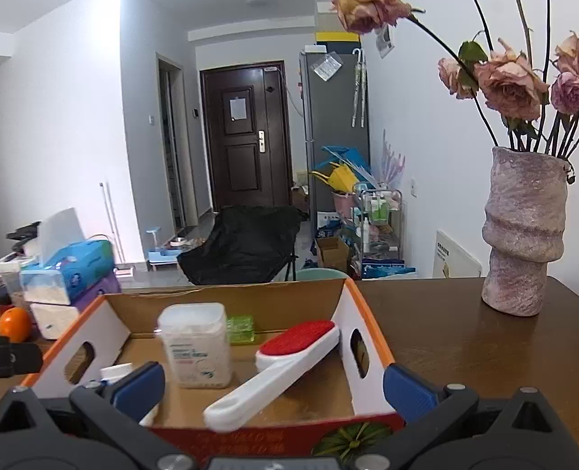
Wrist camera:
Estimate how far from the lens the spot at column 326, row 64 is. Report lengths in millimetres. approximately 2690mm
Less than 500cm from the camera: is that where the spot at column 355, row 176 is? yes
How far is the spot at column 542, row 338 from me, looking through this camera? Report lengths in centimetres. approximately 35.4cm
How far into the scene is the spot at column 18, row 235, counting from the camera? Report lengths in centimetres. approximately 45.0cm
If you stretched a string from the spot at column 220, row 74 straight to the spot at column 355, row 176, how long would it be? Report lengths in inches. approximately 116.0in
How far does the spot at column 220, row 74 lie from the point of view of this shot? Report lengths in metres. approximately 4.328m
